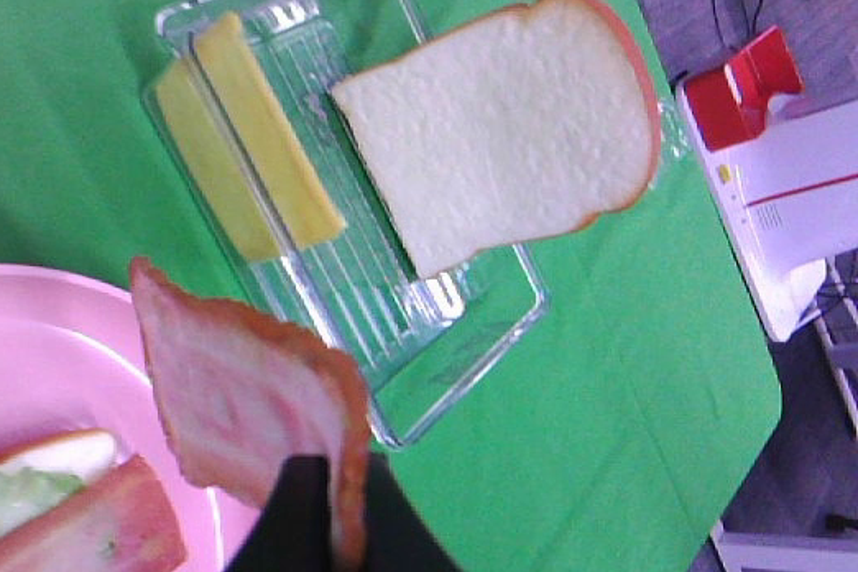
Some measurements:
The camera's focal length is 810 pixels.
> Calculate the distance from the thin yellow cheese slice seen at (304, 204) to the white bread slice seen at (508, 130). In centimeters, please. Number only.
11.8
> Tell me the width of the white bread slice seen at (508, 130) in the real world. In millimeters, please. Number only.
132
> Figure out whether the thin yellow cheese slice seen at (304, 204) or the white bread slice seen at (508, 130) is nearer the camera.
thin yellow cheese slice
